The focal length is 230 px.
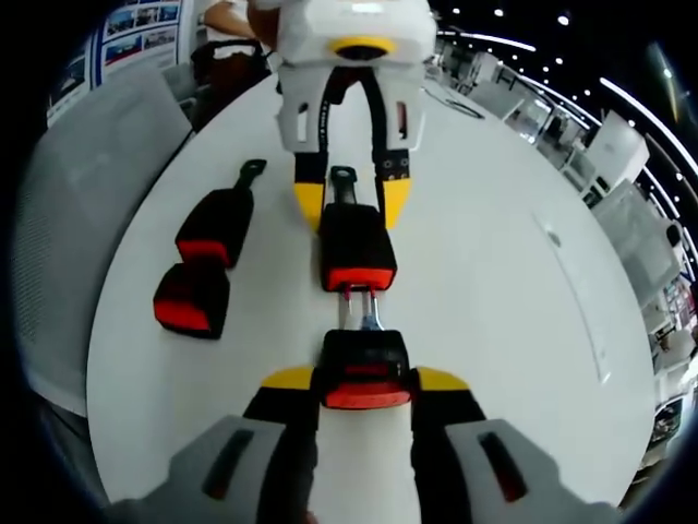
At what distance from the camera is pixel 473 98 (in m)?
1.16

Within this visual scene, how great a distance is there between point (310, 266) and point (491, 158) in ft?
1.54

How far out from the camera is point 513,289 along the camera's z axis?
201mm

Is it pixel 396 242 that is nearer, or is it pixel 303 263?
pixel 303 263

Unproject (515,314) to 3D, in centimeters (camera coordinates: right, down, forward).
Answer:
(15.4, 4.7, 18.3)

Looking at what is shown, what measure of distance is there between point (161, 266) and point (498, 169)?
1.816 ft

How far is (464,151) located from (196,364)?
512 mm

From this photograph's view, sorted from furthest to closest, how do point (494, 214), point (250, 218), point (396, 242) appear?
1. point (494, 214)
2. point (396, 242)
3. point (250, 218)

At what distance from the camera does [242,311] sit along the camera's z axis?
14.4 centimetres

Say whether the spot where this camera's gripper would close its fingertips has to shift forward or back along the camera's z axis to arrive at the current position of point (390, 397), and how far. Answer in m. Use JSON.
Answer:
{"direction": "back", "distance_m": 0.020}

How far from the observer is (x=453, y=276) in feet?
0.64

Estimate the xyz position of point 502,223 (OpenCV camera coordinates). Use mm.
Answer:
(196, -59, 264)

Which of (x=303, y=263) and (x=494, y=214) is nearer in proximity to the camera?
(x=303, y=263)

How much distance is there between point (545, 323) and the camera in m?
0.18

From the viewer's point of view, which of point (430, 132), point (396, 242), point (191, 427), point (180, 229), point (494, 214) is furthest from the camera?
point (430, 132)

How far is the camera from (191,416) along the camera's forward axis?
0.10m

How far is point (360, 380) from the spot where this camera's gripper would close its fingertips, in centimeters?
2.0

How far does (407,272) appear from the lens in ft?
0.61

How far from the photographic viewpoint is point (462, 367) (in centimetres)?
14.8

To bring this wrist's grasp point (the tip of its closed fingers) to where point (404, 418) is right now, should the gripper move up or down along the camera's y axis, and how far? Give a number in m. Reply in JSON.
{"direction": "down", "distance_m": 0.035}

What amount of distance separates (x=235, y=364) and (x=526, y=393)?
0.23 m

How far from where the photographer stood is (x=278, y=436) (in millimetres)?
54

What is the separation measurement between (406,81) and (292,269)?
15.6 centimetres

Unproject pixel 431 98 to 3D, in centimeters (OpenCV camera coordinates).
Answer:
(28.2, -63.9, 67.5)

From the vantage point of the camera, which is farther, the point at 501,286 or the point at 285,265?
the point at 501,286

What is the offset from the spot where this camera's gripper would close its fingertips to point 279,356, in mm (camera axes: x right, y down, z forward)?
(-53, -5, 7)

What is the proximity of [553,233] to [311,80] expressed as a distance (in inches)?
16.89
